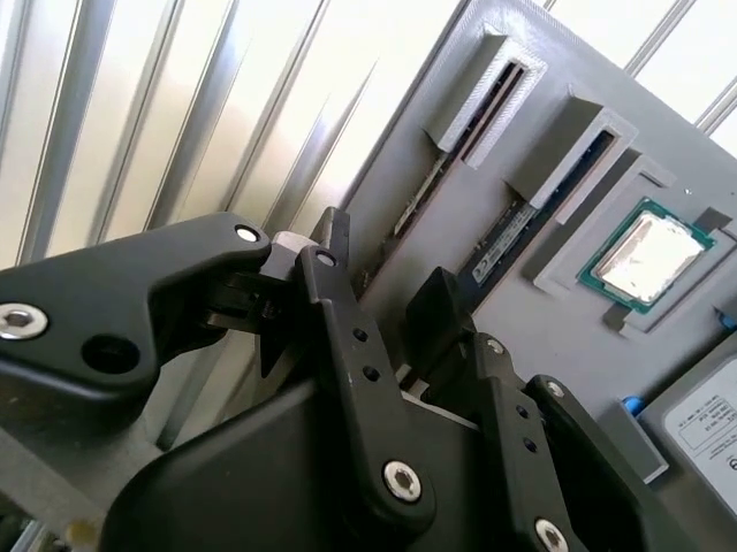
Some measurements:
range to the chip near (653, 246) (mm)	166
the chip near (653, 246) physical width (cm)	3.7
